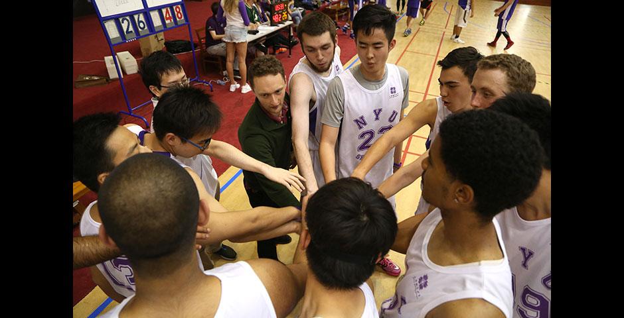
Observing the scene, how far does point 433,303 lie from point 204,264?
2.27 m

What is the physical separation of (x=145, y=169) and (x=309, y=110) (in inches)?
66.3

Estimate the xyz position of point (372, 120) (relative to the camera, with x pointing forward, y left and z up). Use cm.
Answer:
(251, -48, 30)

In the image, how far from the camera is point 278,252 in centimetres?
325

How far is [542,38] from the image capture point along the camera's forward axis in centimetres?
1105

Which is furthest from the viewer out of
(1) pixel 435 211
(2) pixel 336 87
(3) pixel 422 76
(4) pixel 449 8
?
(4) pixel 449 8

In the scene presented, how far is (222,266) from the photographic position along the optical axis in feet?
4.24

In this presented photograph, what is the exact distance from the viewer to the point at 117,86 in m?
5.92

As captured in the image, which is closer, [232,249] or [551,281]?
[551,281]

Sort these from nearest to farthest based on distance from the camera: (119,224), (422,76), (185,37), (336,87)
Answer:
(119,224) < (336,87) < (422,76) < (185,37)

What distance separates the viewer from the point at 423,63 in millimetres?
8500

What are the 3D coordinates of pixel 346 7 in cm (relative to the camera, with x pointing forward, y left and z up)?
(1192, -128, 569)

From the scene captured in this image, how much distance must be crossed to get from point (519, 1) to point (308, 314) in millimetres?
20952

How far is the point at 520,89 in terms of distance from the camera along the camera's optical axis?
1804mm

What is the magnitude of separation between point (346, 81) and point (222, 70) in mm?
5558

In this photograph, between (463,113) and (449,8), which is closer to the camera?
(463,113)

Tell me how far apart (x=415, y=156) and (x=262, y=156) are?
317 cm

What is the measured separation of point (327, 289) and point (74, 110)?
572cm

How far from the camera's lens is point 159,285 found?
1.02 metres

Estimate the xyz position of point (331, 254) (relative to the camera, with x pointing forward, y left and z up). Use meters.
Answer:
(1.16, -0.07, -0.35)

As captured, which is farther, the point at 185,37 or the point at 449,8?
the point at 449,8

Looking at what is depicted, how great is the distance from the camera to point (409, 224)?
1814 mm

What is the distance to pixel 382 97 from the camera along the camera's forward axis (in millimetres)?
2459
